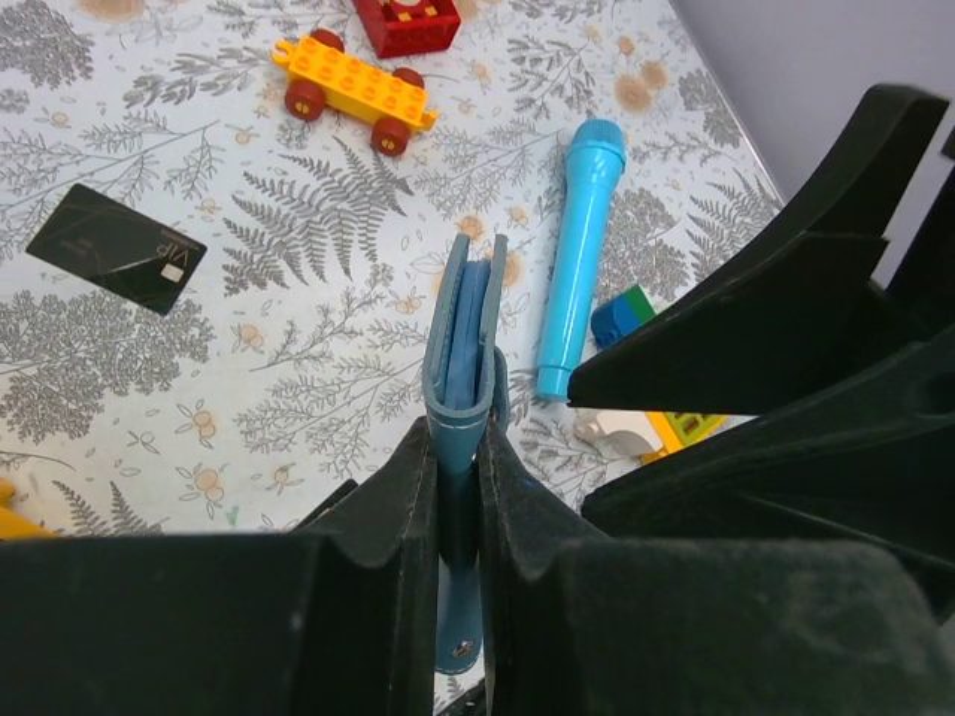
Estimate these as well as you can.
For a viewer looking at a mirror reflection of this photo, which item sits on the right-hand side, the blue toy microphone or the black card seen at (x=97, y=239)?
The black card.
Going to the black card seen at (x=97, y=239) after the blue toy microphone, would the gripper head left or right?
Left.
